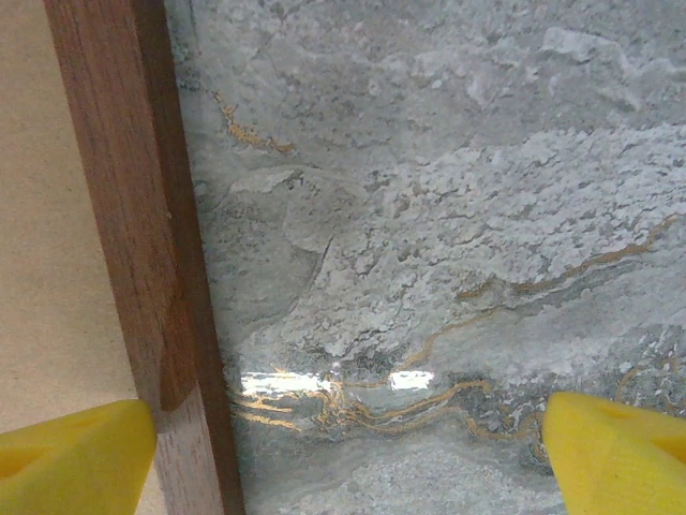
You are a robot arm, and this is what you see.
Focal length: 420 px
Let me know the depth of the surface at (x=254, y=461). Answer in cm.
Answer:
11.9
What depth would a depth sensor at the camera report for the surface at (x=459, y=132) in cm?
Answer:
9.3
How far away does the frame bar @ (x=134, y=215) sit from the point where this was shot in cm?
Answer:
8.6
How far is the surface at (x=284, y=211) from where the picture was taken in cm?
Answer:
9.7
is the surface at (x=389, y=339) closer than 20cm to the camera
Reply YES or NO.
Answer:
YES
